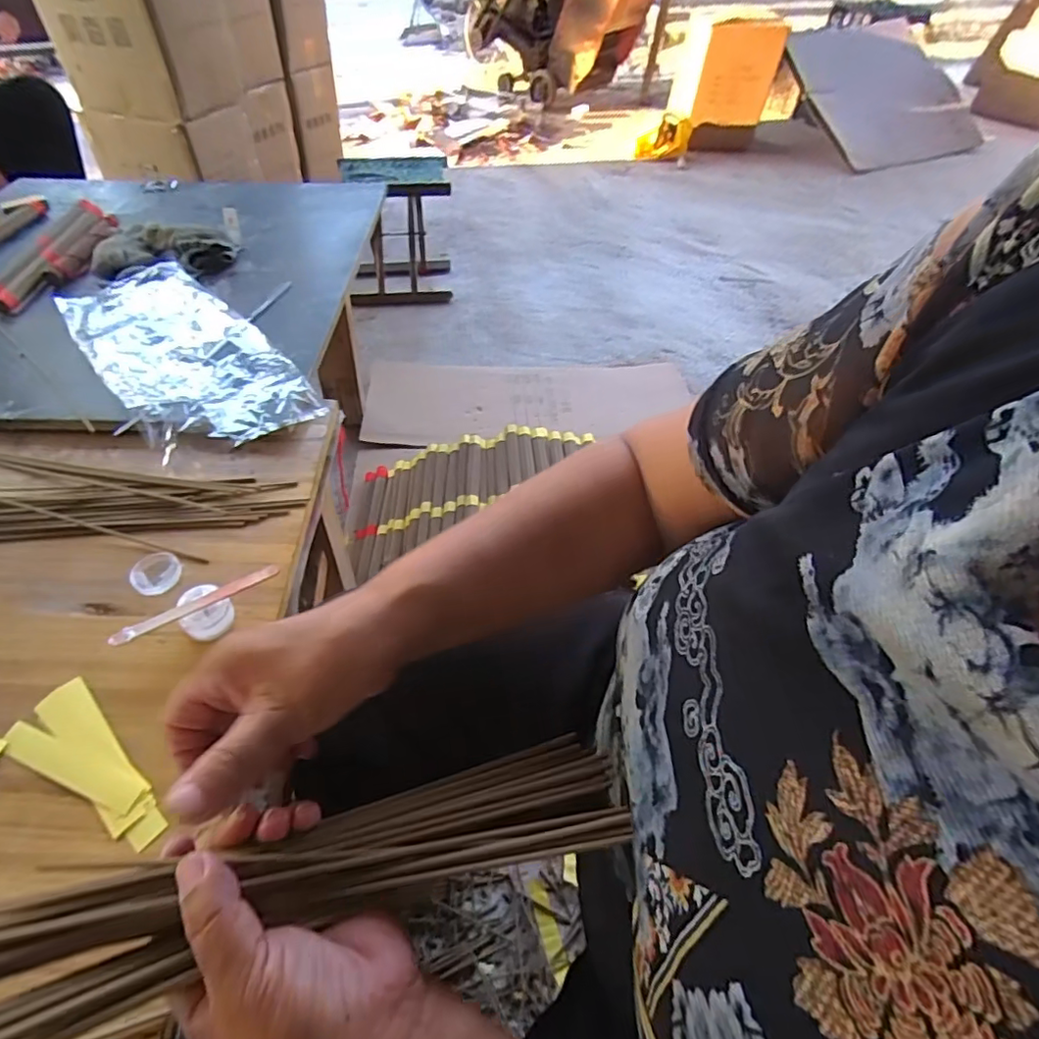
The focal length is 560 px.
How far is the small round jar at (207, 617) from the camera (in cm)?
42.5
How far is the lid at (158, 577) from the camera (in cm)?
46.1
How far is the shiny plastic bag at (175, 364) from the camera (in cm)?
64.3
